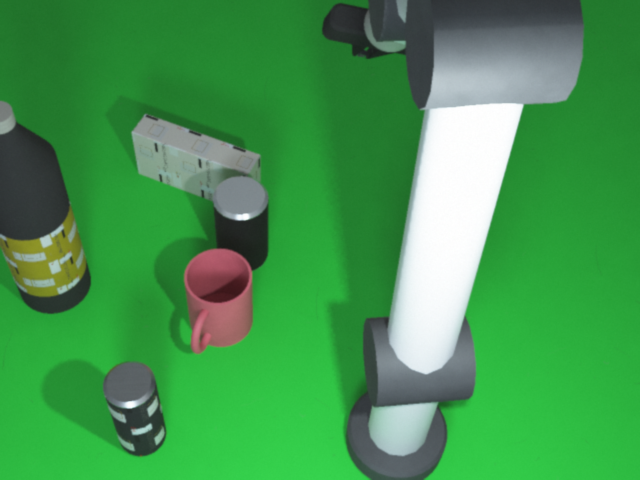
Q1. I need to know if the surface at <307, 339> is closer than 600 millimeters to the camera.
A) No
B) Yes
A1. A

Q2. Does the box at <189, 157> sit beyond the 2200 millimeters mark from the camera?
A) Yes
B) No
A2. B

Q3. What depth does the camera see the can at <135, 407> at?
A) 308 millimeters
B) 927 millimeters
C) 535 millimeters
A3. B

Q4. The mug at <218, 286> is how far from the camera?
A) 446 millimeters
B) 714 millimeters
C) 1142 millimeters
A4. C

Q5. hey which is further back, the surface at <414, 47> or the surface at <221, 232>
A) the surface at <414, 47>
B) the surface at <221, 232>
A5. B

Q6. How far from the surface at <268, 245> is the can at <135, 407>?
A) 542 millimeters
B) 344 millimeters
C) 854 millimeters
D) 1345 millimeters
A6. B

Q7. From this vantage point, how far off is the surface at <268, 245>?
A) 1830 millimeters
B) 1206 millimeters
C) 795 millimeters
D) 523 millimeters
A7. B

